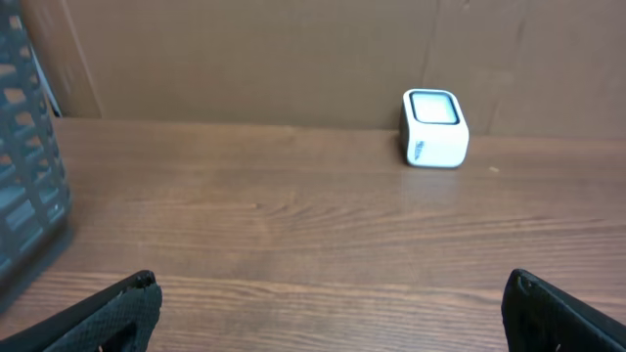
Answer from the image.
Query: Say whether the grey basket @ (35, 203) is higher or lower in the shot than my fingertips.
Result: higher
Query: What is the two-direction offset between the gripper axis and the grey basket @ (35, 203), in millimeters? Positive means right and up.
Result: [-249, -74]
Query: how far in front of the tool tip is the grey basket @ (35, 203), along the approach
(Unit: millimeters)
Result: 171
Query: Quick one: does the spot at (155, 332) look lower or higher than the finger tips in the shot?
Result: lower
